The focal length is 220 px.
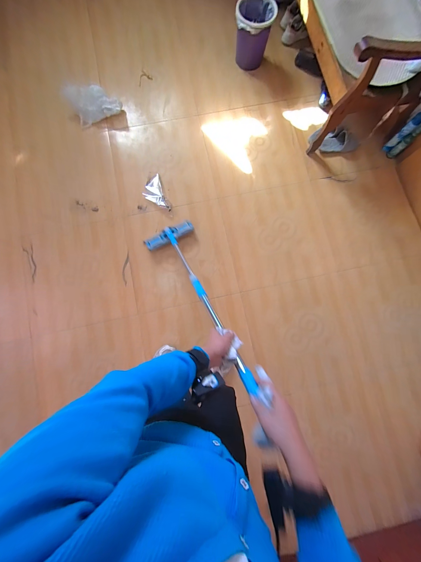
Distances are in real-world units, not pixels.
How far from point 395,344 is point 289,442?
1.234m

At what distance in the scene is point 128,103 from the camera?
1419 mm

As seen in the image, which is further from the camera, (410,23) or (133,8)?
(133,8)

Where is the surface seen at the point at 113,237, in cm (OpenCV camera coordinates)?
(-58.0, -25.9, 129.6)

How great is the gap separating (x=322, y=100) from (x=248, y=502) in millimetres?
1927

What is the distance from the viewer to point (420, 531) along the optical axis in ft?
3.331

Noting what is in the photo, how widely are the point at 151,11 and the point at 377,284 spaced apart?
237.1cm

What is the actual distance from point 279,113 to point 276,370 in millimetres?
1612

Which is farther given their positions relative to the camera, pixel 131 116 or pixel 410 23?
pixel 131 116

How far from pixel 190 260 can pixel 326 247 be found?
2.663 ft

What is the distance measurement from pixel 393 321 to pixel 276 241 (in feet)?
2.617

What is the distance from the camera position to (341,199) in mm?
1317

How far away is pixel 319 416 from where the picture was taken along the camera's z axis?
1154 mm

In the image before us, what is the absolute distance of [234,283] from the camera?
127.2 centimetres

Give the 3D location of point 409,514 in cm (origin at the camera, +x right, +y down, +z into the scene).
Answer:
(100.8, 118.2, 109.4)

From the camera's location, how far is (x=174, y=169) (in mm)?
1371

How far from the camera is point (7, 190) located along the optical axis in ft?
4.210

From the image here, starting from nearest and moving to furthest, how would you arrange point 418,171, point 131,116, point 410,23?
point 410,23, point 418,171, point 131,116

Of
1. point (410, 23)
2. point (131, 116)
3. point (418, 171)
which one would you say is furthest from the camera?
point (131, 116)

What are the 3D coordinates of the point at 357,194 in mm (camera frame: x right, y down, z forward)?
(941, -555, 1379)

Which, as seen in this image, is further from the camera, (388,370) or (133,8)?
(133,8)

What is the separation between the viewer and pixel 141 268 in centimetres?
126.9

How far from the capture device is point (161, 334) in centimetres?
123.7
